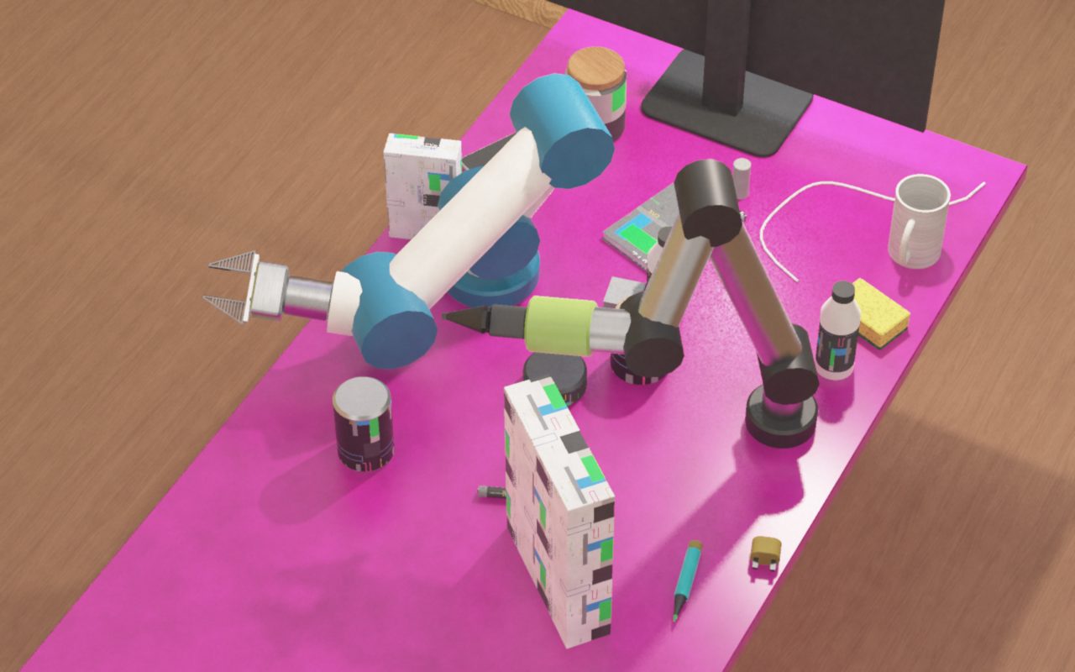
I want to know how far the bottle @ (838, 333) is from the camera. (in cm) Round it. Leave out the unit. 326
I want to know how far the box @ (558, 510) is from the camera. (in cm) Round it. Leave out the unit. 287
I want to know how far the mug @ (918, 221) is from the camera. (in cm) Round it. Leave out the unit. 339
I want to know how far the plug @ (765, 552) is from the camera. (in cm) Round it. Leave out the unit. 310
